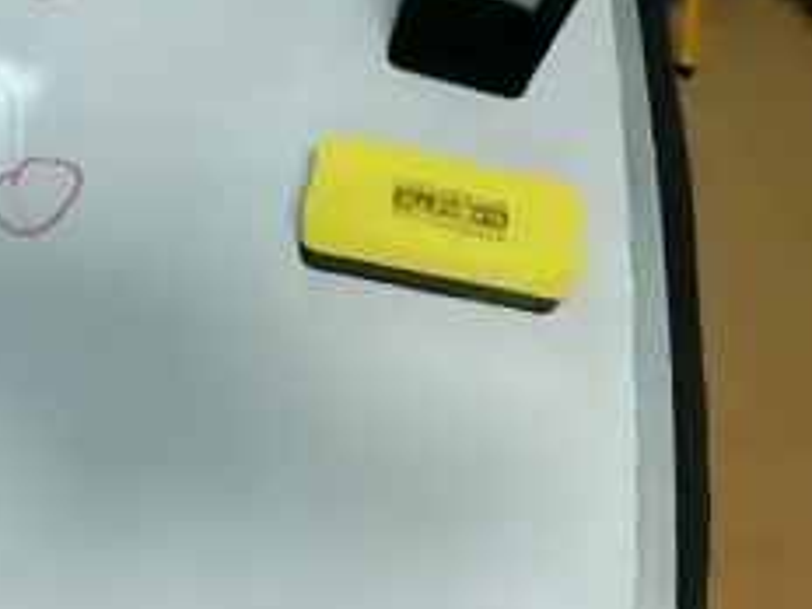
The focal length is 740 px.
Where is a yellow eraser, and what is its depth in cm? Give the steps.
Position in the image: (393, 215)
Endpoints: (305, 196), (583, 251)
Apparent span = sqrt((583 - 305)^2 + (251 - 196)^2) = 283 px
Actual span ≈ 10.9 cm
Distance from the camera = focal length * actual span / apparent span = 740 * 10.9 / 283 = 28.5 cm
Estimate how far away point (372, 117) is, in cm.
31.7
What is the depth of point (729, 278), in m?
1.434
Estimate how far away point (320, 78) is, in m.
0.317
